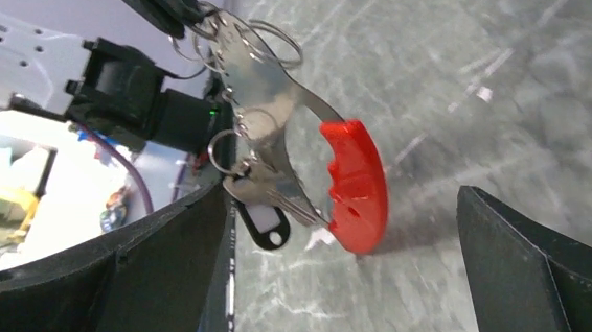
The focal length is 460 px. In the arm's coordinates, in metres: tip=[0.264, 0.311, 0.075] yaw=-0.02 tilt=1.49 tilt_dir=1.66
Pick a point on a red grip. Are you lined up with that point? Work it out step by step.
Red grip: at (359, 190)
Spot straight below the gripper: (473, 238)
Offset right in the picture ≈ -0.009 m
Offset up in the picture ≈ 0.010 m
Picture right, in the arm's axes = (cos(yaw), sin(yaw)) = (cos(-0.02), sin(-0.02)) = (1.000, -0.020)
Picture up, in the arm's axes = (-sin(yaw), cos(yaw)) = (0.020, 1.000)
Move = offset right × picture right + offset up × picture up = -0.009 × (1.000, -0.020) + 0.010 × (0.020, 1.000) = (-0.009, 0.010) m
Target = tip + move = (0.264, 0.311) + (-0.009, 0.010) = (0.255, 0.321) m
Distance to move = √((-0.009)² + 0.010²) = 0.013 m
Lined up (within 0.02 m)? 0.013 < 0.02, so yes
